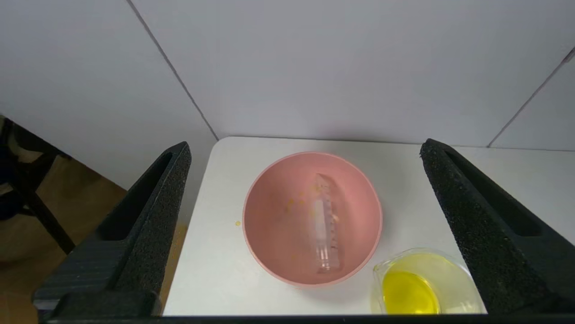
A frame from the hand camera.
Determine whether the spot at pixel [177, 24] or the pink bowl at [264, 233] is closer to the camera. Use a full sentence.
From the camera's viewpoint, the closer of the spot at pixel [177, 24] and the pink bowl at [264, 233] is the spot at pixel [177, 24].
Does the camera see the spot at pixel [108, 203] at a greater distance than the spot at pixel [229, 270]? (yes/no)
yes
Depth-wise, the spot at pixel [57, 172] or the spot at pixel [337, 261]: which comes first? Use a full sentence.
Of the spot at pixel [57, 172] and the spot at pixel [337, 261], the shallower in depth is the spot at pixel [337, 261].
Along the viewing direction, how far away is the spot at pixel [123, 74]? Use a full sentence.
The range from the camera to the spot at pixel [123, 74] is 35.4 cm.
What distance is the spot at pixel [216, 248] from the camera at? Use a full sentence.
The depth of the spot at pixel [216, 248] is 39.6 cm.
